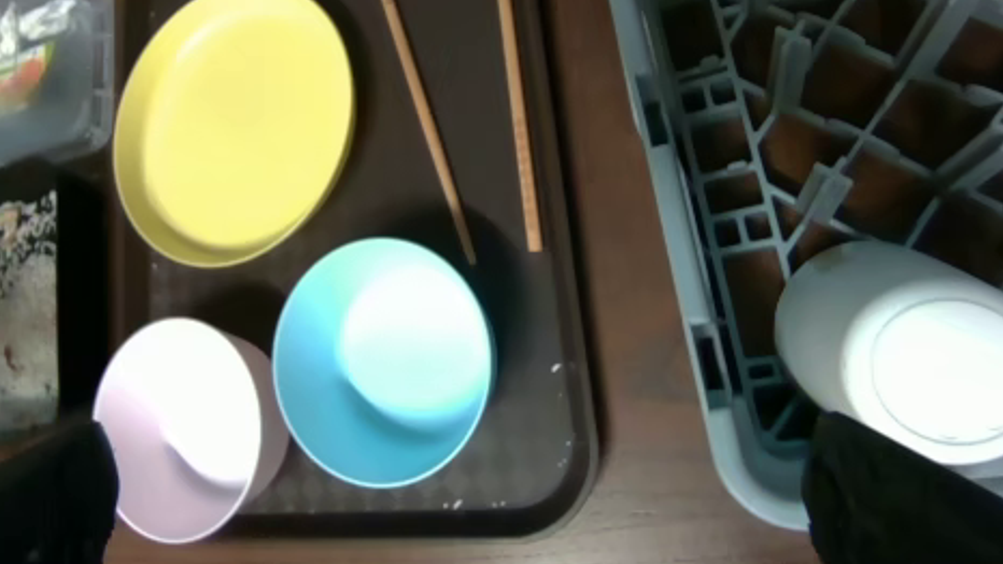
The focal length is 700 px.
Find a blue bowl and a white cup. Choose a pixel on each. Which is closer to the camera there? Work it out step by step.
Blue bowl: pixel (382, 351), depth ≈ 38.3 cm
White cup: pixel (917, 354), depth ≈ 20.7 cm
Comparison: 20.7 < 38.3
Closer to the camera: white cup
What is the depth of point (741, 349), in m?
0.309
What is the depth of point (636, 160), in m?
0.352
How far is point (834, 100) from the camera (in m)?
0.318
